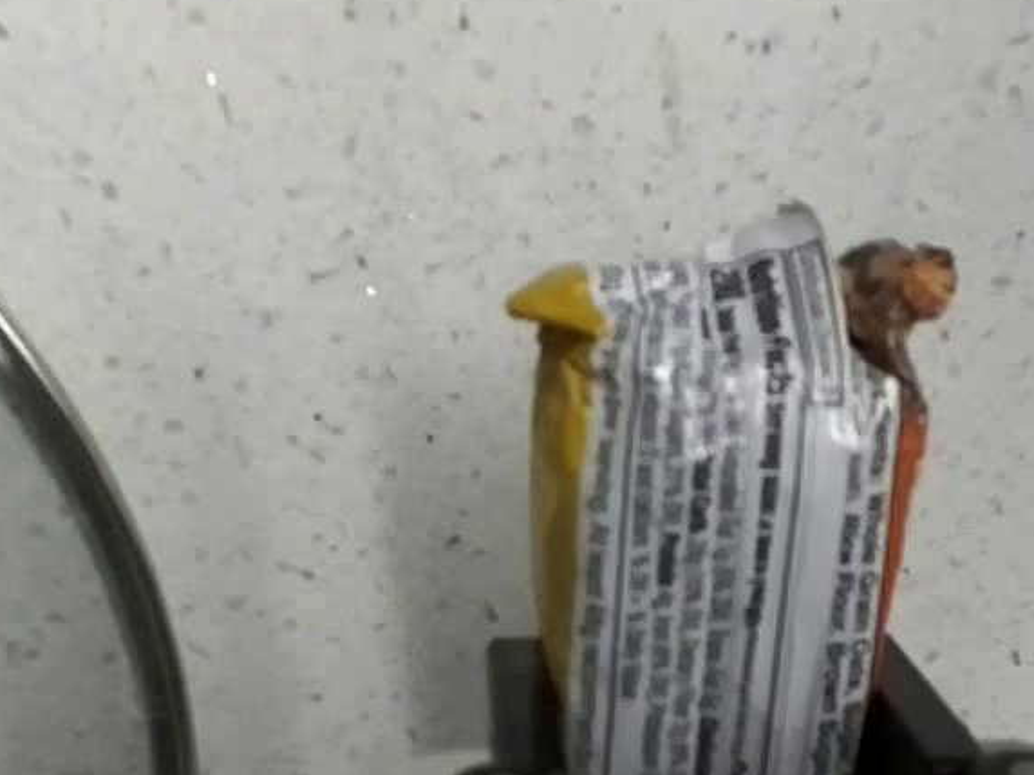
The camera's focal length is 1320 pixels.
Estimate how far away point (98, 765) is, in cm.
24.4
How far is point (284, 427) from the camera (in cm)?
22.6
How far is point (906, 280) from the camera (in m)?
0.144
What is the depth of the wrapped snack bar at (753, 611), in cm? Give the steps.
Actual span ≈ 3.9 cm
Edges: (538, 631), (889, 599)
Span in pixels = √((889 − 538)² + (631 − 599)²) = 352 px
Depth = focal length × actual span / span in pixels = 1320 × 3.9 / 352 = 14.6 cm
